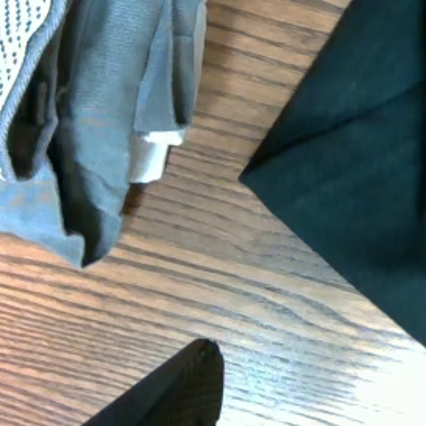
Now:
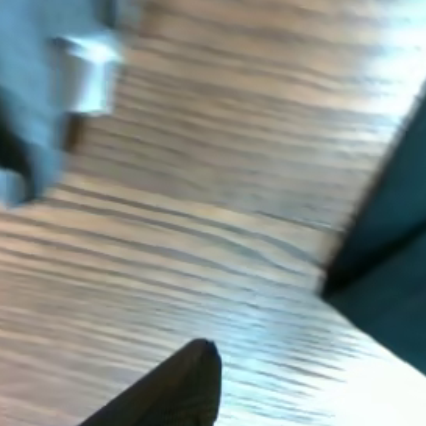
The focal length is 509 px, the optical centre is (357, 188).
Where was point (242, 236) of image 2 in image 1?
[277, 295]
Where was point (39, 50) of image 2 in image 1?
[121, 139]
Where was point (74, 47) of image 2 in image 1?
[149, 136]
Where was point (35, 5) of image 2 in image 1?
[125, 106]
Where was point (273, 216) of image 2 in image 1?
[307, 277]
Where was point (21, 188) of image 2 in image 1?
[84, 247]
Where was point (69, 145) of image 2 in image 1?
[127, 209]
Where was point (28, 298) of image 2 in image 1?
[79, 346]
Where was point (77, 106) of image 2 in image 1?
[139, 177]
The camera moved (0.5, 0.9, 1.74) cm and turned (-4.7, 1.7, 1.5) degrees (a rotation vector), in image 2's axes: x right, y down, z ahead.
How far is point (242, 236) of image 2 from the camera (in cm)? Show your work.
Same point in image 1: (277, 295)
Lens distortion: small
With the camera's turn undone = (277, 295) rotated by (4.7, -1.7, -1.5) degrees = (265, 255)
Disparity in x = 265 − 242 = 23 px
Pixels from centre = 265 − 357 = -92 px
Depth = (focal length × move right − pixels from centre × move ahead) / disparity = (509 × 0.5 − (-92) × 1.74) / 23 = (254.5 − (-160.08)) / 23 = 414.58 / 23 = 18.0 cm
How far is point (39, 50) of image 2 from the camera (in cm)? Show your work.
Same point in image 1: (121, 139)
Lens distortion: small
With the camera's turn undone = (121, 139) rotated by (4.7, -1.7, -1.5) degrees = (98, 102)
Disparity in x = 98 − 39 = 59 px
Pixels from centre = 98 − 357 = -259 px
Depth = (focal length × move right − pixels from centre × move ahead) / disparity = (509 × 0.5 − (-259) × 1.74) / 59 = (254.5 − (-450.66)) / 59 = 705.16 / 59 = 12.0 cm
